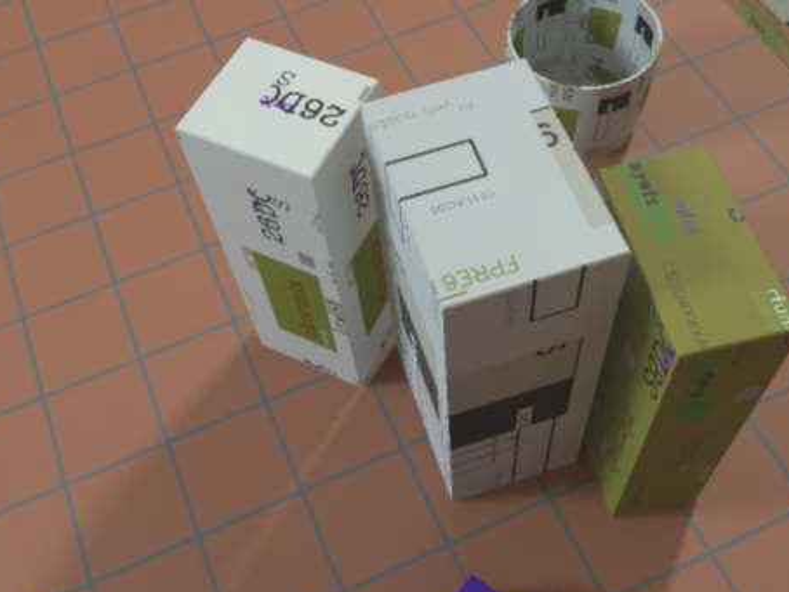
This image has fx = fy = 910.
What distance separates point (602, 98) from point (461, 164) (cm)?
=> 22
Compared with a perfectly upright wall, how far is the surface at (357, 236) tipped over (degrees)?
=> 0
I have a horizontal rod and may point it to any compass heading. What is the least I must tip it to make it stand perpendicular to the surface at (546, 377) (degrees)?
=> 0
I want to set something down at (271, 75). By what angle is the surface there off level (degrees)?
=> 0
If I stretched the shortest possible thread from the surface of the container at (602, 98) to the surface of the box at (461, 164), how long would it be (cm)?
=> 11
